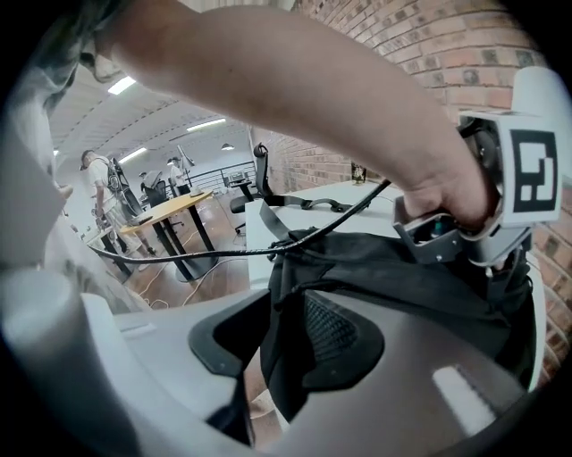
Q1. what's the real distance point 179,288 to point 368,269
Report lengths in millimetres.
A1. 1650

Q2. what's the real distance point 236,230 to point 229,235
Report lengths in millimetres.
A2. 138

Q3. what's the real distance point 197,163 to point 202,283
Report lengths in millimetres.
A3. 4531

